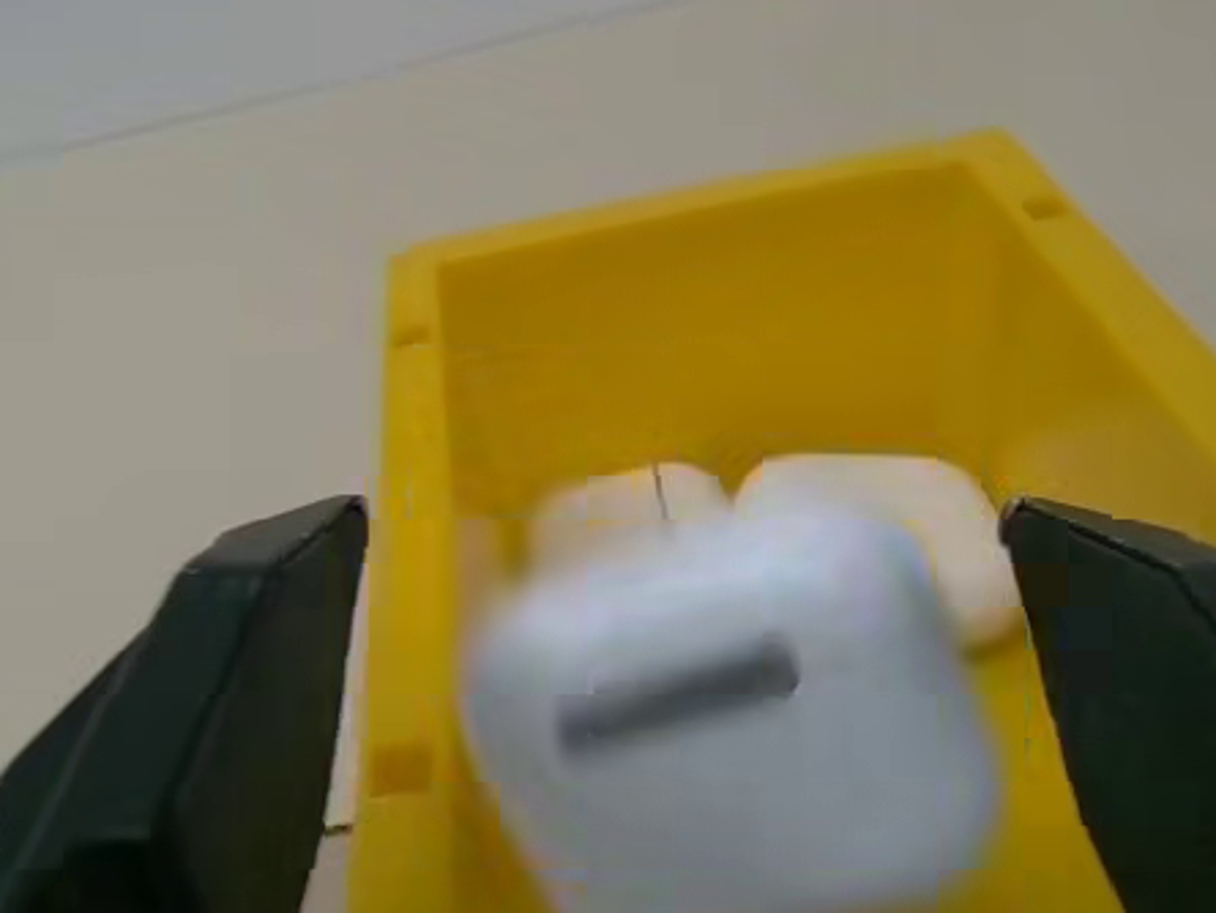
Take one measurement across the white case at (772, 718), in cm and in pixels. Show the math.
True size ≈ 5.4 cm
Edges: (501, 816), (959, 651)
Size in the image = √((959 − 501)² + (816 − 651)²) = 487 px
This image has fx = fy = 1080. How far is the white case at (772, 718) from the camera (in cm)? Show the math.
Depth = focal length × true size / size in the image = 1080 × 5.4 / 487 = 12.0 cm
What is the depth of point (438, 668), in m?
0.131
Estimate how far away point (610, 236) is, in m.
0.197
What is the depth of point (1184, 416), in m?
0.136
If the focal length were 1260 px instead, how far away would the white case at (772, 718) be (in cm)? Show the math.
Depth = focal length × true size / size in the image = 1260 × 5.4 / 487 = 14.0 cm
